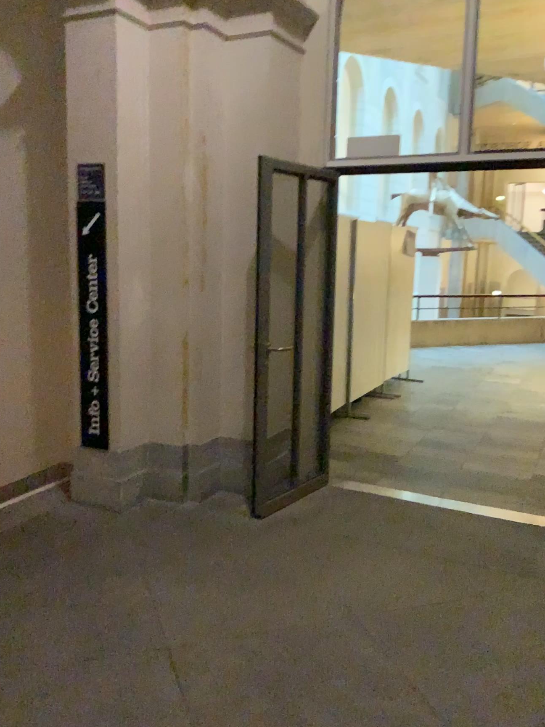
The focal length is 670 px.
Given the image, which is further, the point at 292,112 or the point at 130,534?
the point at 292,112

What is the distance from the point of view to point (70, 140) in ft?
12.7

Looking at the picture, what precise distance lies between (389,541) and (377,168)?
2.33 m

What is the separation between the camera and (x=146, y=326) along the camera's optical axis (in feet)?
13.7

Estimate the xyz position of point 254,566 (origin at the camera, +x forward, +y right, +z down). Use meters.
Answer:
(3.46, -0.09, 1.04)

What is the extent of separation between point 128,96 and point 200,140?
0.49 meters

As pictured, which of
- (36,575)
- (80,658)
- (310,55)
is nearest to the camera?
(80,658)

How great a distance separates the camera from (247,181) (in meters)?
4.26

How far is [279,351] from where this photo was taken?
15.0 feet

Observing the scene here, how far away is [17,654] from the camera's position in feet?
8.71

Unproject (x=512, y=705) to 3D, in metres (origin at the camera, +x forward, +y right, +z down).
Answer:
(2.46, 0.86, 1.23)

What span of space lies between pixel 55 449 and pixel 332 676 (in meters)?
2.91

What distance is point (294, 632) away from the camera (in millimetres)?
2870

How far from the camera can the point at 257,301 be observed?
4.41m

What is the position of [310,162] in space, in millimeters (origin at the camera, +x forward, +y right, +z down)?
(4417, 253, -1327)

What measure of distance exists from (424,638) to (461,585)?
556 mm

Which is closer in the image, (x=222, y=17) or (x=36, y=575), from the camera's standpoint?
(x=36, y=575)

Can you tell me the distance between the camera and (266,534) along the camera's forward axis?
386cm

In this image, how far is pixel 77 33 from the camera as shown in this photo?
12.4ft

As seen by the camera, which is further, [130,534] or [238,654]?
[130,534]

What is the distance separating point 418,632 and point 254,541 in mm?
1146

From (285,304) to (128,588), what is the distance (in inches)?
84.2

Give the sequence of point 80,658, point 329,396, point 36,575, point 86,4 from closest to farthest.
point 80,658 → point 36,575 → point 86,4 → point 329,396
